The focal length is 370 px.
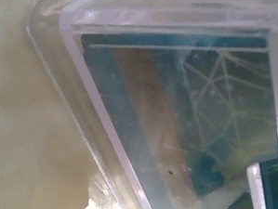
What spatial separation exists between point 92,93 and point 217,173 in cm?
3.0

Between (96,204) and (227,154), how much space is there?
4.7 centimetres

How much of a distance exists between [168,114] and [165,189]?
2.6cm

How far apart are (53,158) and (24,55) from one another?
2.6 centimetres

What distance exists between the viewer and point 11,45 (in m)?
0.075

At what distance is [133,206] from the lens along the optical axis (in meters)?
0.106

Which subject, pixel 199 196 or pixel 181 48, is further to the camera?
pixel 199 196

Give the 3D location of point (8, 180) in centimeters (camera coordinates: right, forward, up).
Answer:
(-2.9, 8.4, -1.7)

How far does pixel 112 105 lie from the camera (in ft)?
0.250

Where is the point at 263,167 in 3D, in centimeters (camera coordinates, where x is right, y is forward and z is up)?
(2.2, 6.3, -1.1)

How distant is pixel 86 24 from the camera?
0.067 metres

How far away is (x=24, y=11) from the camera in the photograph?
74 millimetres

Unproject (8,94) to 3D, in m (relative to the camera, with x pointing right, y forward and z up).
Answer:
(-0.026, 0.077, 0.002)

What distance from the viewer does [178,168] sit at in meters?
0.078

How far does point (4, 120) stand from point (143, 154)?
0.030 m

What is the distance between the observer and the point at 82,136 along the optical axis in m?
0.090

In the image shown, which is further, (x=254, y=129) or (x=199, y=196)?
(x=199, y=196)

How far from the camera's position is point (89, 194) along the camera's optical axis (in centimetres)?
9.7

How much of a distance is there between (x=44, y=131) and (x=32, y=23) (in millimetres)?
24

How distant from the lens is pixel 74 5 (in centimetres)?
7.6
